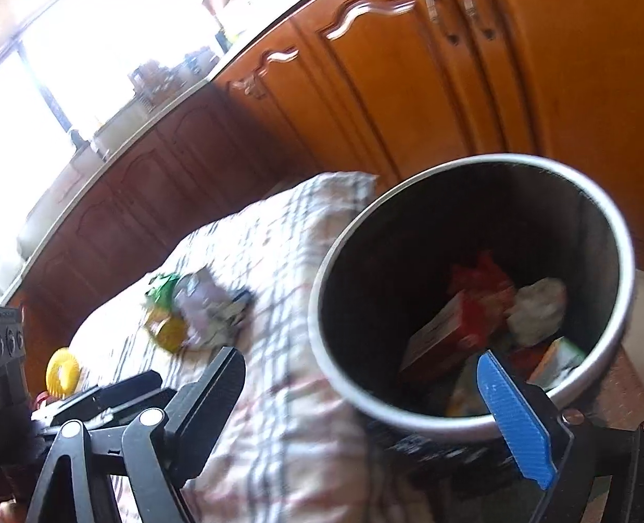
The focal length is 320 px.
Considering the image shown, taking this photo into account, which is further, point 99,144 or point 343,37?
point 99,144

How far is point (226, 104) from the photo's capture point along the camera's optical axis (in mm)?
1447

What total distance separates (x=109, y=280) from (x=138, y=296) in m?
1.17

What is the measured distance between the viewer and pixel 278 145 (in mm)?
1372

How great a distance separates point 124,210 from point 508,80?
1.60m

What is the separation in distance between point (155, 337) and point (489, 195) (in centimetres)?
35.5

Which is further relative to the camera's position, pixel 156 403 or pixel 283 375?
pixel 283 375

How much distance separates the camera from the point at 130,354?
0.39m

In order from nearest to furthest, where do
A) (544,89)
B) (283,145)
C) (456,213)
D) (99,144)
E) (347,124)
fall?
(456,213) → (544,89) → (347,124) → (283,145) → (99,144)

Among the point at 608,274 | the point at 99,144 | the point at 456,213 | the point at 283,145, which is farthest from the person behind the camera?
the point at 99,144

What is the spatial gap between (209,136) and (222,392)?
1621 mm

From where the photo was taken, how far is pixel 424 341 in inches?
10.52

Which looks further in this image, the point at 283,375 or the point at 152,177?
the point at 152,177

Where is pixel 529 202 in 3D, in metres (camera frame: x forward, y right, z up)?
(0.207, 0.158, 0.046)

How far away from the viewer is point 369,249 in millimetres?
253

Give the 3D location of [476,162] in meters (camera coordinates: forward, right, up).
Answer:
(0.221, 0.118, 0.078)

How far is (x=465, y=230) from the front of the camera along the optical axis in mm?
260

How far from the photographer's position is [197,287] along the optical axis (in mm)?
270

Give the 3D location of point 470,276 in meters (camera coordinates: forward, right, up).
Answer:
(0.272, 0.136, -0.013)

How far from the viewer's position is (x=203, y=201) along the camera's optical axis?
5.131ft

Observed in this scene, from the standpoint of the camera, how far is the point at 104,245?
1.35 m

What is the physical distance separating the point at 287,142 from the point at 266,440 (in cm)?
127.9

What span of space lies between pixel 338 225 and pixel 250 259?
0.11m
